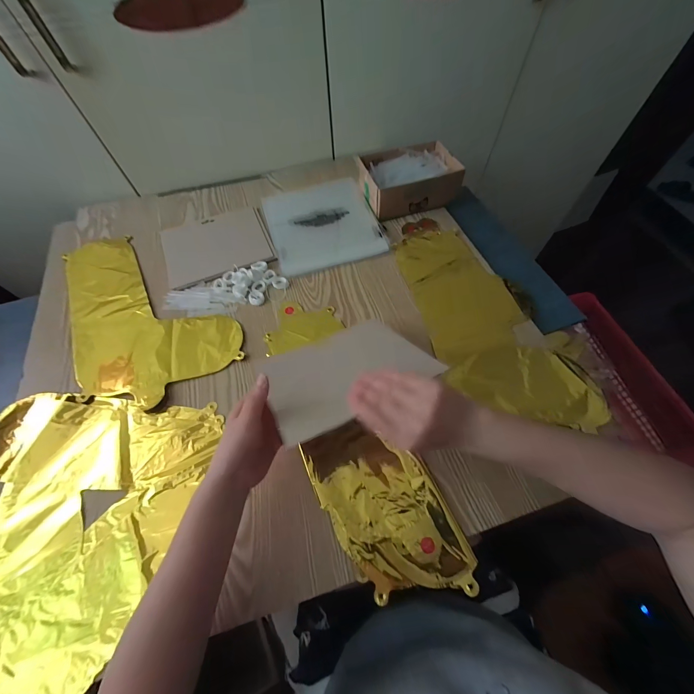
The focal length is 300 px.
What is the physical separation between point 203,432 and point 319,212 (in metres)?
0.476

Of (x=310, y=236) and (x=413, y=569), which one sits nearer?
(x=413, y=569)

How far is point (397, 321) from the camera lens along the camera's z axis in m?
0.492

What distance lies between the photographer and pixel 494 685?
0.235m

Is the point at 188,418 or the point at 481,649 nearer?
the point at 481,649

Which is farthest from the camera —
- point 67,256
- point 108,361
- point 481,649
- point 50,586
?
point 67,256

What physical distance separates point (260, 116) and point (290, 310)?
1.433ft

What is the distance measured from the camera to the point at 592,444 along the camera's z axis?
0.982ft

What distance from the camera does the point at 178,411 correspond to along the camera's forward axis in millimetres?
431

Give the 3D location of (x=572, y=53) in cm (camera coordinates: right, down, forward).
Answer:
(71.0, -92.4, 93.2)

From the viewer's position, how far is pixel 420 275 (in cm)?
54.3

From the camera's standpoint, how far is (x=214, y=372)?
1.510 feet

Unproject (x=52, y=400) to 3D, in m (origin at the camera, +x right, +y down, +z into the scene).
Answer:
(-0.431, 0.078, 0.433)

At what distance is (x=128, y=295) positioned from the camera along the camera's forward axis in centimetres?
54.4

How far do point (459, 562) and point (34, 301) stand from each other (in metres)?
0.812

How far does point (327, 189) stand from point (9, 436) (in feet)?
2.265

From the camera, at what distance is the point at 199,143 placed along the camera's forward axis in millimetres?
622

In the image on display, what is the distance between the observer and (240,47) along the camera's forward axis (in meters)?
0.542

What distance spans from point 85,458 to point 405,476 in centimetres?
43.3

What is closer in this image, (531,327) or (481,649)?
(481,649)

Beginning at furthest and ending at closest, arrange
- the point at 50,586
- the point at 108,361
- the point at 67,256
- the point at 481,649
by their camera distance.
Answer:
the point at 67,256
the point at 108,361
the point at 50,586
the point at 481,649

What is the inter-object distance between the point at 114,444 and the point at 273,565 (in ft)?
0.922

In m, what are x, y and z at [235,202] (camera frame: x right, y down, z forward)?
(-0.250, -0.326, 0.667)
